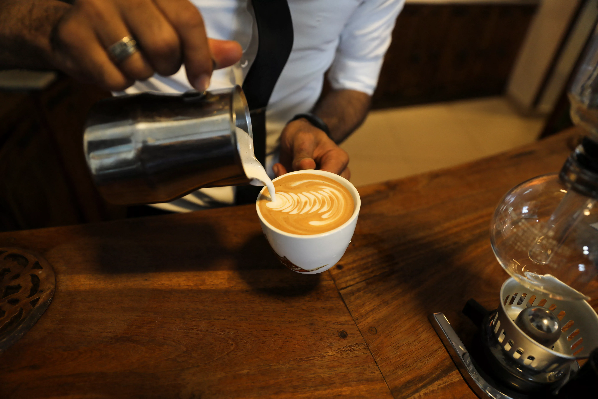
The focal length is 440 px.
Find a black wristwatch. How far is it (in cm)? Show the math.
Location: (314, 122)
Edges: (296, 114), (329, 129)
Span in the image = sqrt((329 - 296)^2 + (129 - 114)^2) = 36 px
Real span: about 4.5 cm
Distance from the camera = focal length * real span / span in the image = 440 * 4.5 / 36 = 55.0 cm
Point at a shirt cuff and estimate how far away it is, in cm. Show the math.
Location: (355, 75)
Edges: (328, 75), (379, 74)
Span in the image = sqrt((379 - 328)^2 + (75 - 74)^2) = 51 px
Real span: about 8.1 cm
Distance from the camera = focal length * real span / span in the image = 440 * 8.1 / 51 = 69.9 cm
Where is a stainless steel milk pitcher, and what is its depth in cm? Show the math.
Location: (165, 144)
Edges: (85, 157), (250, 128)
Span in the image = sqrt((250 - 85)^2 + (157 - 128)^2) = 168 px
Real span: about 12.4 cm
Distance from the camera = focal length * real span / span in the image = 440 * 12.4 / 168 = 32.5 cm
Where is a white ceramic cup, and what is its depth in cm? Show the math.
Location: (313, 243)
Edges: (283, 264), (358, 193)
Span in the image = sqrt((358 - 283)^2 + (264 - 193)^2) = 103 px
Real span: about 8.6 cm
Distance from the camera = focal length * real span / span in the image = 440 * 8.6 / 103 = 36.7 cm
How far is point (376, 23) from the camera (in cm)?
63.9
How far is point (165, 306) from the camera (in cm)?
38.2
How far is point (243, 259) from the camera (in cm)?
42.5
